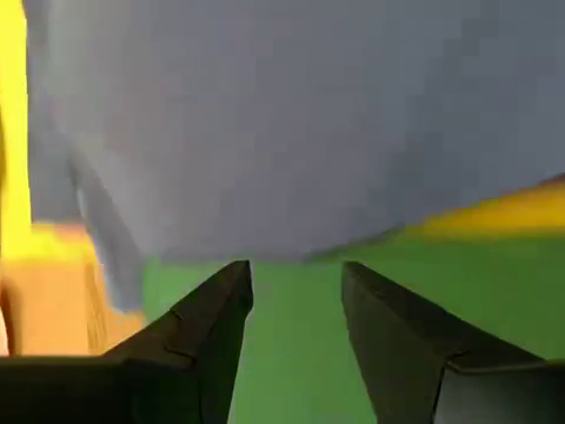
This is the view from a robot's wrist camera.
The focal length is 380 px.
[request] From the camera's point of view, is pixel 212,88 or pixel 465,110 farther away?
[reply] pixel 212,88
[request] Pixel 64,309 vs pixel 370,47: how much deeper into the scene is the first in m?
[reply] 0.039m
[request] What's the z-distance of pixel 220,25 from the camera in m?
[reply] 0.170m
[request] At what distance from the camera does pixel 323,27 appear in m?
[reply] 0.159m
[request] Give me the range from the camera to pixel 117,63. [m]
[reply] 0.183m
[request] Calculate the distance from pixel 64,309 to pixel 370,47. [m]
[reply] 0.195m
